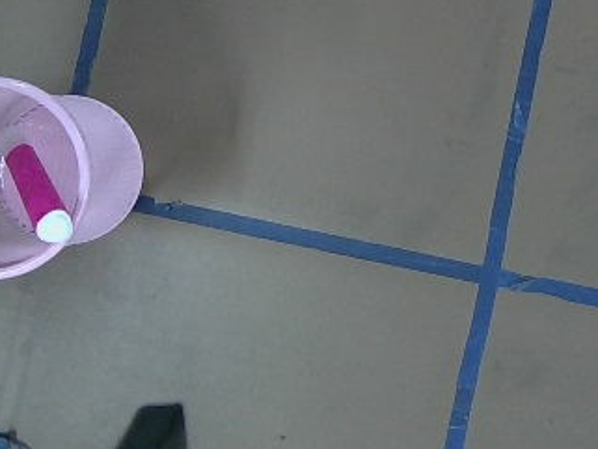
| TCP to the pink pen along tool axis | 0.214m |
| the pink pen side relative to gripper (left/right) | Left |
